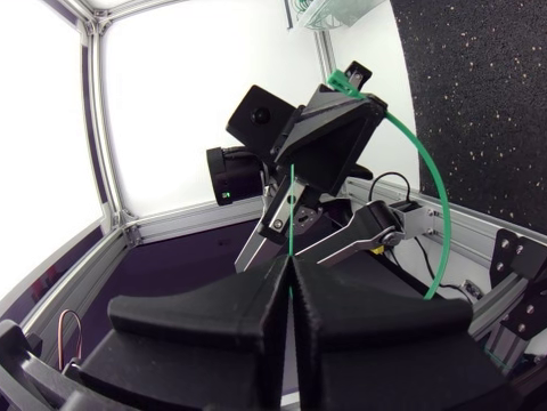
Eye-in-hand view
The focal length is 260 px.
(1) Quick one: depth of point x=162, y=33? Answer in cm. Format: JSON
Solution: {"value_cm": 63.5}
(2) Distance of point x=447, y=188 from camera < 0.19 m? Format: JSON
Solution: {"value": false}
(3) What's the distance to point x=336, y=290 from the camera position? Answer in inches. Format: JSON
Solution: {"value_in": 2.4}
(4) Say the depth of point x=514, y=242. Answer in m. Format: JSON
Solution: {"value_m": 0.240}
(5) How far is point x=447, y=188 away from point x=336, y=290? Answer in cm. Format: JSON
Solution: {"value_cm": 45.9}
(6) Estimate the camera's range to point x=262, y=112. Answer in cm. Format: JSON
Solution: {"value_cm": 20.2}
